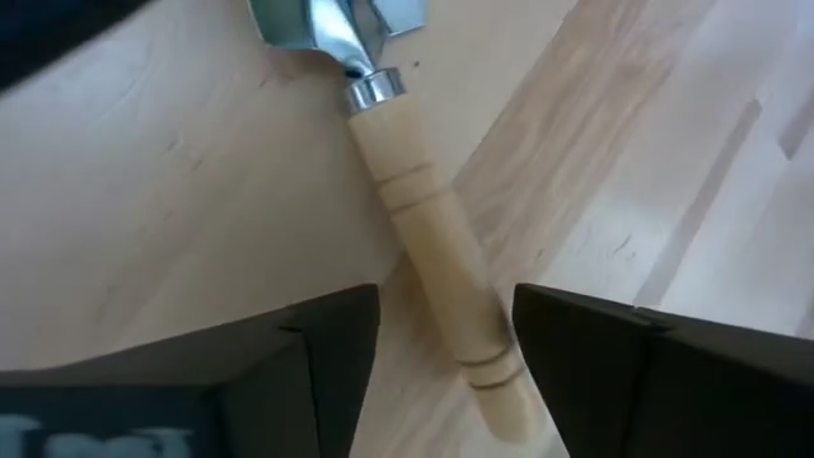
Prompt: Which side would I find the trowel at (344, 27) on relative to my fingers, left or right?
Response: left

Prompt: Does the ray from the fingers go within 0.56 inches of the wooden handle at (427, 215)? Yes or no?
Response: no

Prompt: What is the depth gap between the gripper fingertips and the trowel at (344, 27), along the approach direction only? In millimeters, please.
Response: 5 millimeters

